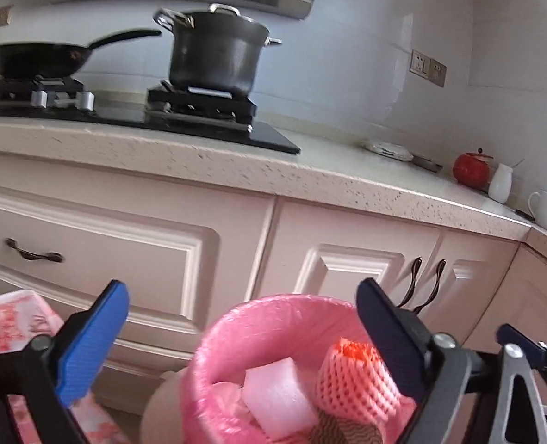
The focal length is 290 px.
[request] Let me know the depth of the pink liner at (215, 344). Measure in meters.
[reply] Roughly 0.224 m from the viewpoint.
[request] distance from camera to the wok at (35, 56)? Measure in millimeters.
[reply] Roughly 376 mm from the viewpoint.
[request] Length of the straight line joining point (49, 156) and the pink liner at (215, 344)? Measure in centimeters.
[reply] Just about 30.1 cm.
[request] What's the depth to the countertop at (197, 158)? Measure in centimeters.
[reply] It's 30.2 cm away.
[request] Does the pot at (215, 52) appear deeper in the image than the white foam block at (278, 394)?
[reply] yes
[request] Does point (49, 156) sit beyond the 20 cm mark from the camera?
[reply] yes
